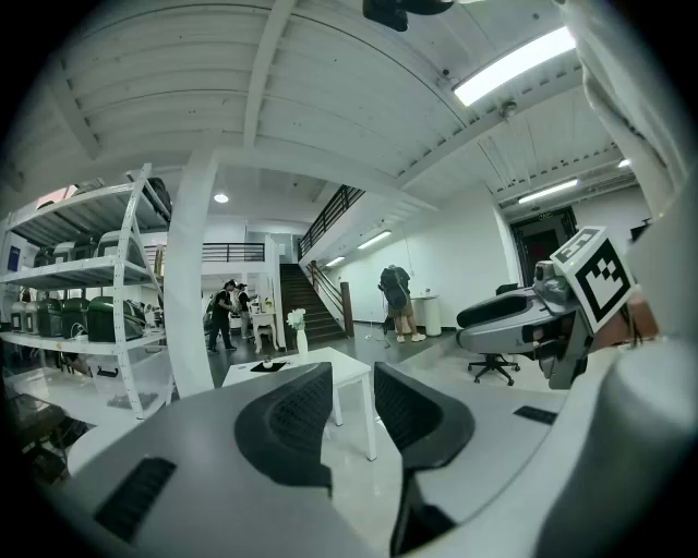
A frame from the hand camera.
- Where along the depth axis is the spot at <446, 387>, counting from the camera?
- Roughly 6.3 cm from the viewpoint.
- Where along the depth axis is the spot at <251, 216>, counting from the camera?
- Roughly 568.1 cm from the viewpoint.
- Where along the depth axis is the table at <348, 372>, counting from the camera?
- Roughly 84.3 cm from the viewpoint.
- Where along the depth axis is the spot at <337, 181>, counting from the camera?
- Roughly 191.2 cm from the viewpoint.
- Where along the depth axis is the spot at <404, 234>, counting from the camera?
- Roughly 371.5 cm from the viewpoint.
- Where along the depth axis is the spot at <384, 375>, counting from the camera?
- Roughly 9.5 cm from the viewpoint.
